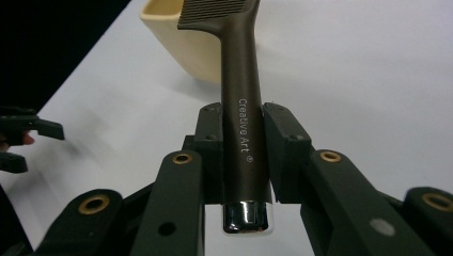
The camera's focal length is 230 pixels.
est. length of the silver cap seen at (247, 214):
16 mm
